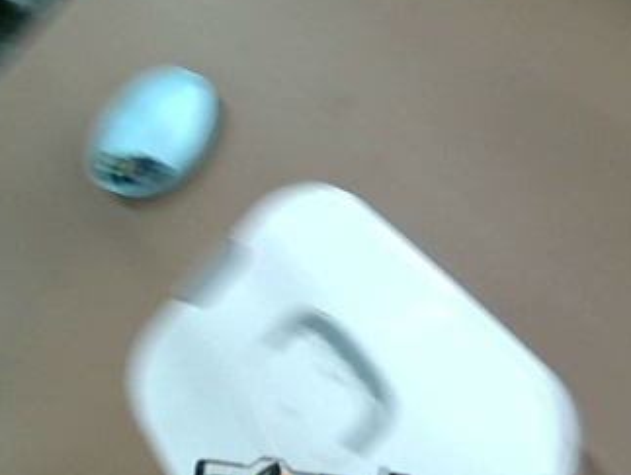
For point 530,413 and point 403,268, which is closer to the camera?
point 530,413

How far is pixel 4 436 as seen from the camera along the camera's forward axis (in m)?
0.905

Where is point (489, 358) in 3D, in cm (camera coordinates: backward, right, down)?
(-42.4, 10.0, 6.9)

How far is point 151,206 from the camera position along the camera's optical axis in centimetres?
95.9

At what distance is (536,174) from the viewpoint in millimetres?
679

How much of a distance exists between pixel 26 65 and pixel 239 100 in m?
0.511

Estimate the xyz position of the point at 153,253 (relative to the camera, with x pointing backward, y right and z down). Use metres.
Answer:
(-0.915, -0.188, 0.020)

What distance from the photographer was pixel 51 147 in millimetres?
1145

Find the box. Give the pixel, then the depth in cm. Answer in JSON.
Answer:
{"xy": [374, 378], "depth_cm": 45.9}

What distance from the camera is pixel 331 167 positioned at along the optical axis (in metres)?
0.825

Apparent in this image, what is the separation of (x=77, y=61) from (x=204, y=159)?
39.4cm

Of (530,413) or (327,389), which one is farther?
(327,389)

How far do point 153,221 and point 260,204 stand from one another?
16.0 centimetres

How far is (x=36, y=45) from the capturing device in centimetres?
131.4

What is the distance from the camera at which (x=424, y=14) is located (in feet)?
2.809

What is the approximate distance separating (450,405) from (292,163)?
482mm

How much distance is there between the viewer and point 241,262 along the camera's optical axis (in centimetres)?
56.4

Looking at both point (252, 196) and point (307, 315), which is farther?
point (252, 196)
